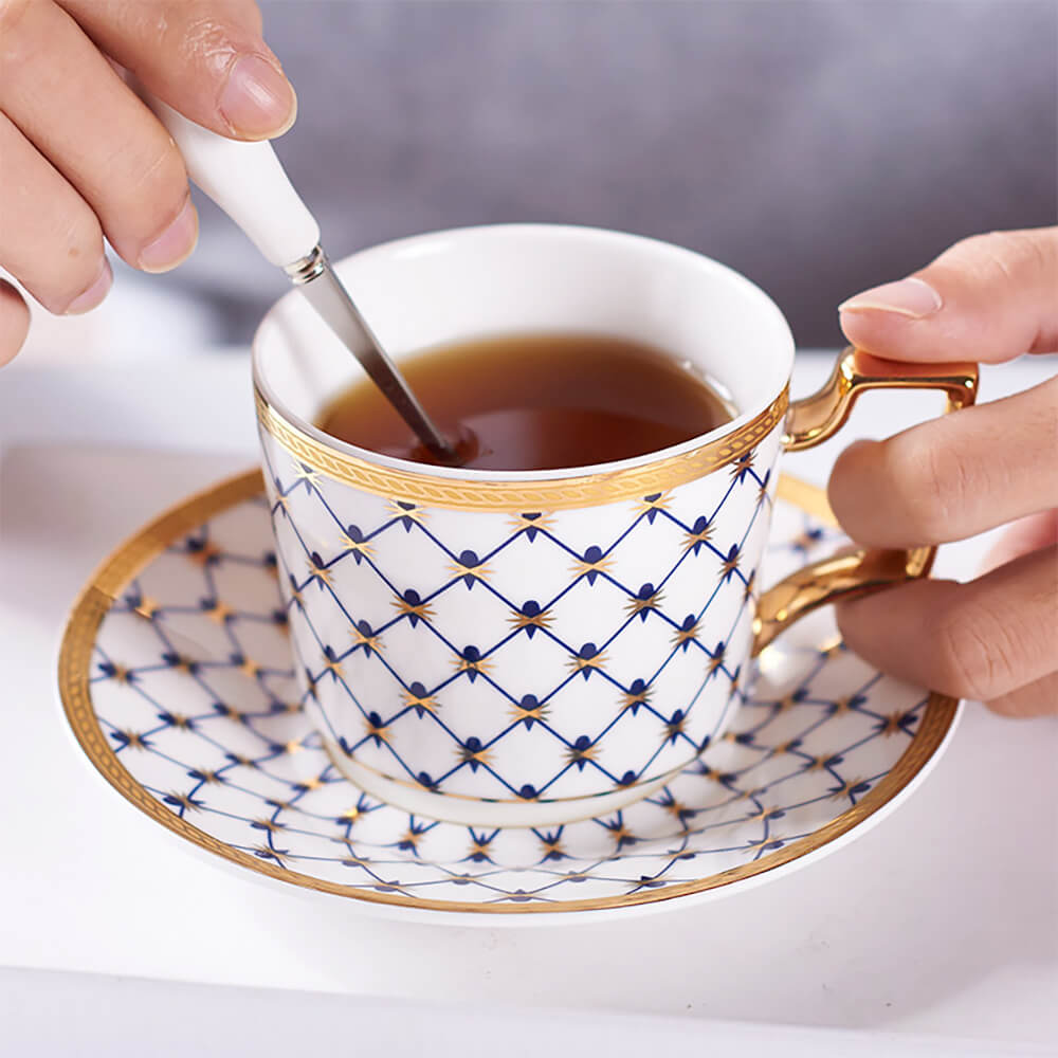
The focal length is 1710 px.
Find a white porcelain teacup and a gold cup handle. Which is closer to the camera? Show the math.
White porcelain teacup: at (545, 563), depth ~ 24.9 cm
Gold cup handle: at (817, 431), depth ~ 28.1 cm
Comparison: 24.9 < 28.1
Answer: white porcelain teacup
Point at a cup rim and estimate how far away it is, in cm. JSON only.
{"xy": [492, 481], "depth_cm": 24.3}
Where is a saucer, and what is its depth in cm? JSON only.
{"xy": [320, 833], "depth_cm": 27.2}
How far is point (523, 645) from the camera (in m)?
0.256
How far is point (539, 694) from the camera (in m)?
0.261
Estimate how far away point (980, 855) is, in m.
0.279
